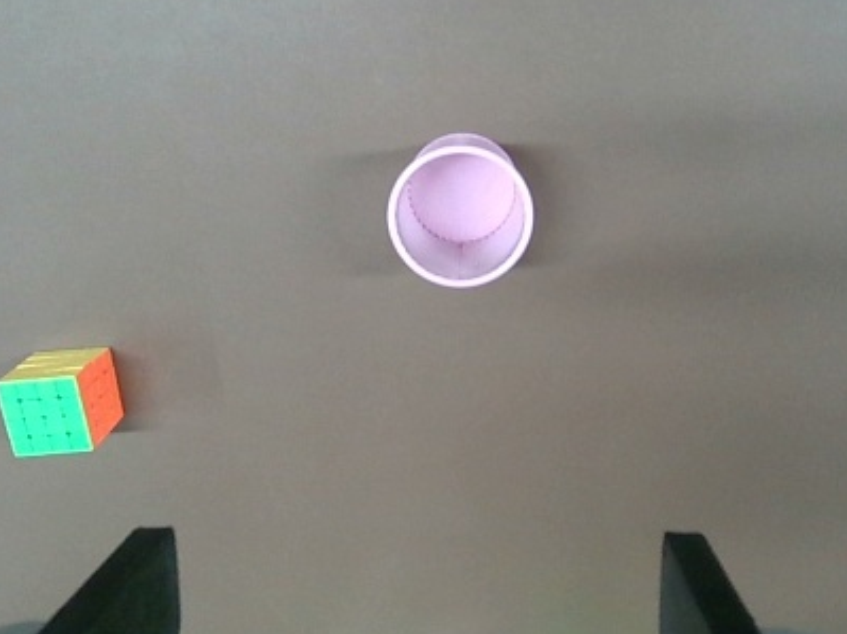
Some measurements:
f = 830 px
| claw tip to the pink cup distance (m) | 0.45 |
